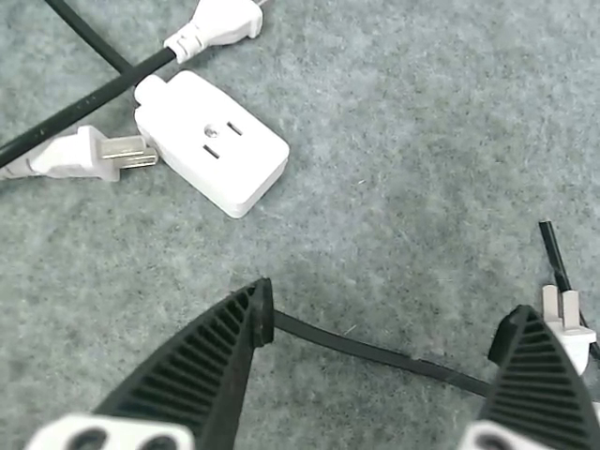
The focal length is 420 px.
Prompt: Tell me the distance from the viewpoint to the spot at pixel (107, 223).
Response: 15.4 cm from the camera.

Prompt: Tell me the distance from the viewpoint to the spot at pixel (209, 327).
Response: 10.3 cm from the camera.

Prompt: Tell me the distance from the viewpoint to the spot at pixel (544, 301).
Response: 18.4 cm from the camera.

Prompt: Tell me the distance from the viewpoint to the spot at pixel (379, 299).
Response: 17.1 cm from the camera.

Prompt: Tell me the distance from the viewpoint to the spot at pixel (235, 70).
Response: 17.7 cm from the camera.

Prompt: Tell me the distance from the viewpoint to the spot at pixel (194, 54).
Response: 16.5 cm from the camera.

